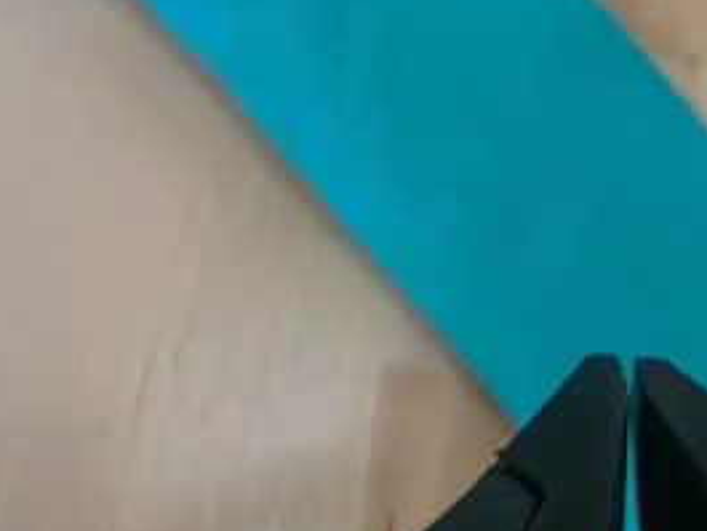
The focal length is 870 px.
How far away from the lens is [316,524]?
0.159 meters

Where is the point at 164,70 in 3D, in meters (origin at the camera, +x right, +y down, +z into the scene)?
(-0.034, -0.037, 0.172)

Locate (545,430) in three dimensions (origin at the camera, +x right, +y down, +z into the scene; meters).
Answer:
(0.018, 0.016, 0.080)

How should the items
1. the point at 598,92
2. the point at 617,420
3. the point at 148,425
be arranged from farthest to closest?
1. the point at 598,92
2. the point at 148,425
3. the point at 617,420

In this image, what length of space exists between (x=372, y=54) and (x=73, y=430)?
85 millimetres

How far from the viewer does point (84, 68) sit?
169 mm

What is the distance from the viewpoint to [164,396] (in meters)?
0.158

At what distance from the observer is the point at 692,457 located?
0.234 ft

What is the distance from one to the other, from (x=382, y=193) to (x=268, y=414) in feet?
0.152

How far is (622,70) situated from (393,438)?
92 millimetres

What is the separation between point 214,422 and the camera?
159 mm

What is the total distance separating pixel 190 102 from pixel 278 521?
7.9 centimetres

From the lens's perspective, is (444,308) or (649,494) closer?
(649,494)

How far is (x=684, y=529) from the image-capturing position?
74mm

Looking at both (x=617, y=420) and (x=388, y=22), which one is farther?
(x=388, y=22)

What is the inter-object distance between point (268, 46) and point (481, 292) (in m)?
0.063

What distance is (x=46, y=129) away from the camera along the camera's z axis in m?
0.164

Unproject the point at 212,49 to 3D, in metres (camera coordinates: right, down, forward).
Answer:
(-0.026, -0.042, 0.175)

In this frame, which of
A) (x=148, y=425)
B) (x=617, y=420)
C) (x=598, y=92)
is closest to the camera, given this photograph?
(x=617, y=420)

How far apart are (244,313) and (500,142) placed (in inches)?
2.33

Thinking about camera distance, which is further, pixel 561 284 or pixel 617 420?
pixel 561 284

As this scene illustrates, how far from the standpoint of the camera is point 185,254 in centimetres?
16.5

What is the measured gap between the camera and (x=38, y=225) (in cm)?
16.0
